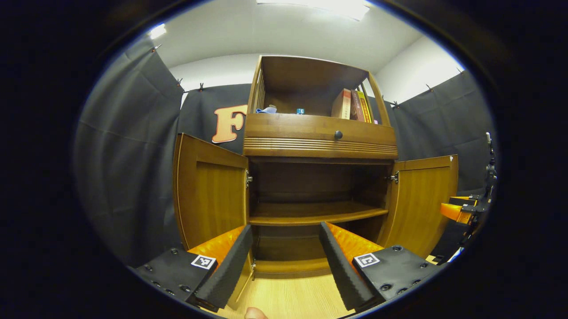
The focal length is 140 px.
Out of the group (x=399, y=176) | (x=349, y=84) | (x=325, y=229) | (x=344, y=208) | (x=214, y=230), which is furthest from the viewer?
(x=349, y=84)

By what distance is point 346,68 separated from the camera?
1.894 feet

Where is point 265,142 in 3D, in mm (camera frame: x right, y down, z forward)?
(-53, -62, 410)

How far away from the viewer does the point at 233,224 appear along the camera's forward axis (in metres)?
0.305

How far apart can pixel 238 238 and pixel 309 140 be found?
14.46 inches

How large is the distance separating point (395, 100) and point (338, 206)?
1.297 m

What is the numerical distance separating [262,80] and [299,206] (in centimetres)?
78.7

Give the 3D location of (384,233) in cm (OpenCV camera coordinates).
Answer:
(43.3, 35.1, 42.0)

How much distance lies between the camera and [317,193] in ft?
2.473

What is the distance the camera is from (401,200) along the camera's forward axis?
369 mm

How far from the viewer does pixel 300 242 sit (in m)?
0.699

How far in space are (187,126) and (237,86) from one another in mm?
581

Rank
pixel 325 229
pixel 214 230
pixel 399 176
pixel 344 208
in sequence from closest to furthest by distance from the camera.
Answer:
pixel 325 229, pixel 214 230, pixel 399 176, pixel 344 208

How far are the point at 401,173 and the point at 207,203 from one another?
587 mm

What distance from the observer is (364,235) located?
581mm

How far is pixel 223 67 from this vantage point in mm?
1392

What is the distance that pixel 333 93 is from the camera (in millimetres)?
815

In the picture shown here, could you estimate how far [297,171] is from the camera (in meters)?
0.773

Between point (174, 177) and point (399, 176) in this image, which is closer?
point (174, 177)

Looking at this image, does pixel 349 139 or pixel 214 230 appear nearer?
pixel 214 230

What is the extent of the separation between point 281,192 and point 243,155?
42.5cm

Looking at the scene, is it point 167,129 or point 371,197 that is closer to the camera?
point 371,197

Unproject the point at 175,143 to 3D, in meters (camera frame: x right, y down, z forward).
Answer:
(-0.787, -0.150, 0.802)
